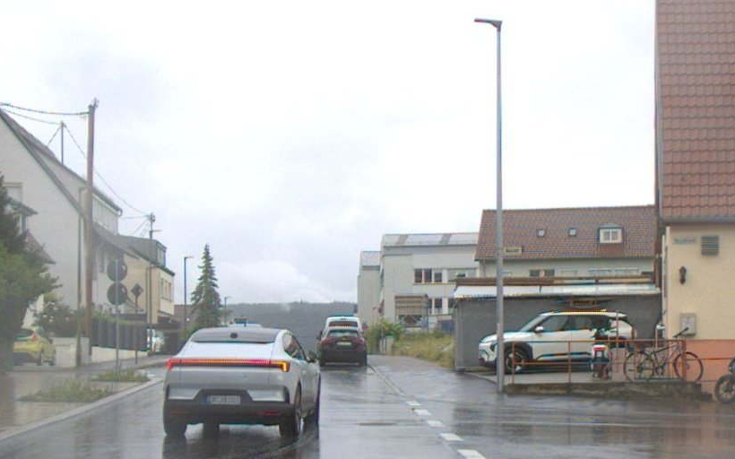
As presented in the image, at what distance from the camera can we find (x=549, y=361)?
1525 inches

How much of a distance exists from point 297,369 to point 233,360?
1.10 meters

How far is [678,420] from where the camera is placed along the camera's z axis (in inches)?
1234

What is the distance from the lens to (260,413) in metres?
20.2

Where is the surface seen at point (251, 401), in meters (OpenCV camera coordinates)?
(-1.61, 2.28, 20.12)

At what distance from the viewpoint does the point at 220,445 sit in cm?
2023

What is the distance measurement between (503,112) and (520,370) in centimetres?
857

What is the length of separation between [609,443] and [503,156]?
6905 mm

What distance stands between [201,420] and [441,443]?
11.2 ft

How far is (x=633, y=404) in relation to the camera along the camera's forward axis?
3146cm

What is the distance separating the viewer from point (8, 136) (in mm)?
77131

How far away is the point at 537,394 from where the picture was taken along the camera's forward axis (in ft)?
104

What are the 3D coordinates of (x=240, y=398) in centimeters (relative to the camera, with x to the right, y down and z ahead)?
(-178, 226, 2015)

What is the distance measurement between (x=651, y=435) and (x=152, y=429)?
14580 mm

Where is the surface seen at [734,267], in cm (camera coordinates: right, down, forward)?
(824, 82, 3248)

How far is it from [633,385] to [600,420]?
2.77 meters

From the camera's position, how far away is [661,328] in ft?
116

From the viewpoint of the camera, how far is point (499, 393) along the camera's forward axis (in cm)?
3203
